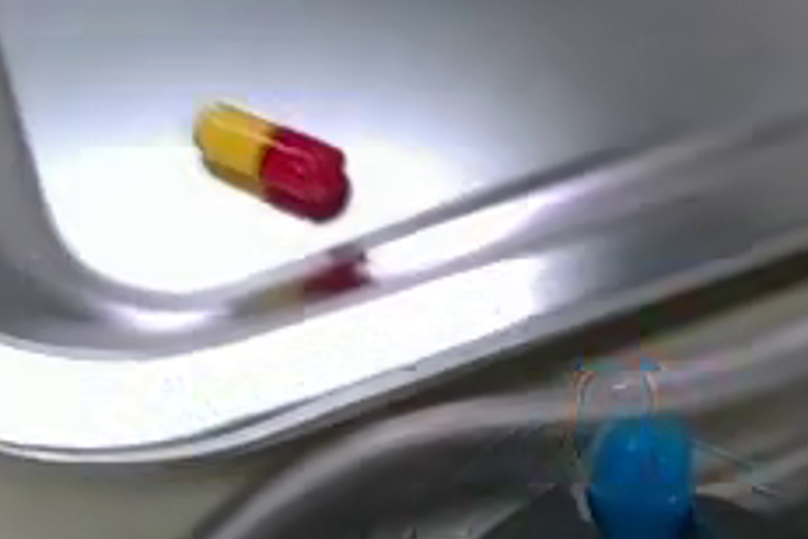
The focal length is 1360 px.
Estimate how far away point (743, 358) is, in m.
0.152
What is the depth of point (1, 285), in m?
0.159
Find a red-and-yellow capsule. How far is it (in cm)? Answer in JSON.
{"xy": [260, 155], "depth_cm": 17.2}
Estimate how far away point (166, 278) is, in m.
0.172
